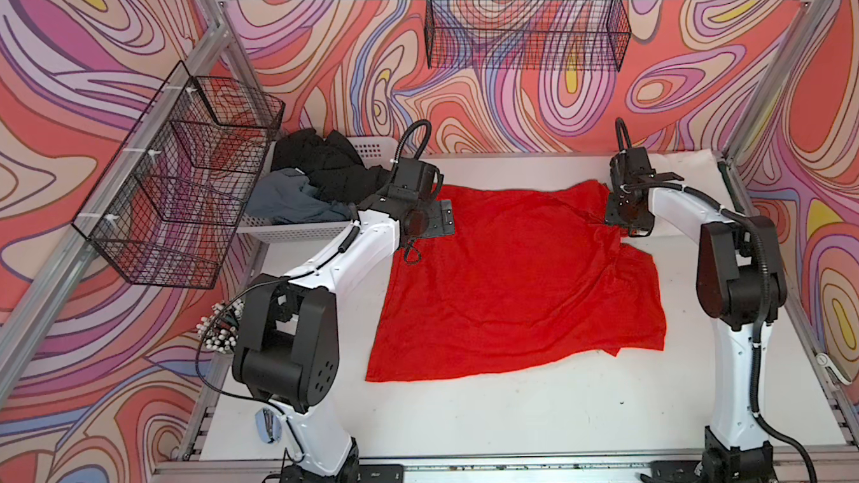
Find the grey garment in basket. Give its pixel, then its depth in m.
(285, 197), 1.010 m
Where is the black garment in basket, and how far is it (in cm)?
(333, 165), 107.9 cm
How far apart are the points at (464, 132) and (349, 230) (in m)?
0.679
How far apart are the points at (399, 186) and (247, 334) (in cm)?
32.0
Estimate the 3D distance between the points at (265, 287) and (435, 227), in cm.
39.7
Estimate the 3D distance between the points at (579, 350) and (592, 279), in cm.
15.9
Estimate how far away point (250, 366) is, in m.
0.484
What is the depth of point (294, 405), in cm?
48.9
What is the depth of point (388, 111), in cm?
118.6
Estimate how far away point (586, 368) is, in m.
0.888
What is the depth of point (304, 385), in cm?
47.3
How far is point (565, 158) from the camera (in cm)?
127.7
